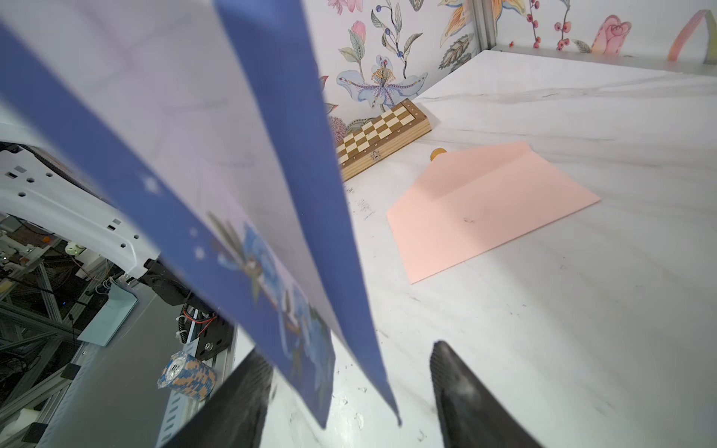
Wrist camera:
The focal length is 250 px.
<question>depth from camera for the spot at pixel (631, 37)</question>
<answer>375 millimetres</answer>
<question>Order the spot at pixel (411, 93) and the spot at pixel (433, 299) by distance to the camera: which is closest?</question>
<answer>the spot at pixel (433, 299)</answer>
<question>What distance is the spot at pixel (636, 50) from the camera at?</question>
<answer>377 millimetres</answer>
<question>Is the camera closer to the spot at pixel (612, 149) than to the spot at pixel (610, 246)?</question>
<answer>no</answer>
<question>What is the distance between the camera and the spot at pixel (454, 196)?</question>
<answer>363 millimetres</answer>
